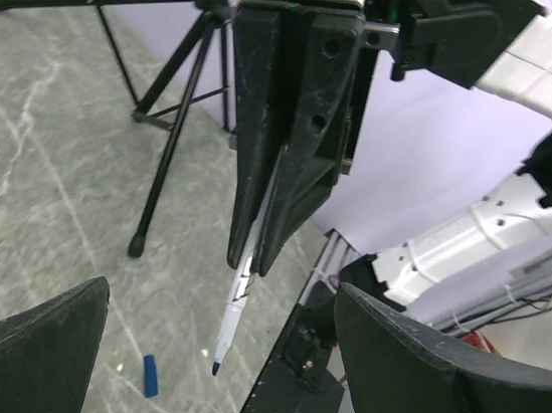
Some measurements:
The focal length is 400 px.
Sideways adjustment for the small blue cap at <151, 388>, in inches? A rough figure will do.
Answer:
left: 3
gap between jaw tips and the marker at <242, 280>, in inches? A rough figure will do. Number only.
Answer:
2
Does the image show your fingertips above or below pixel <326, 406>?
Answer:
above
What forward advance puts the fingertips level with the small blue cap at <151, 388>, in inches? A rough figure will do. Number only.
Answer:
2
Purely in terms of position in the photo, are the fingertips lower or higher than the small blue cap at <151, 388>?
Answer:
higher
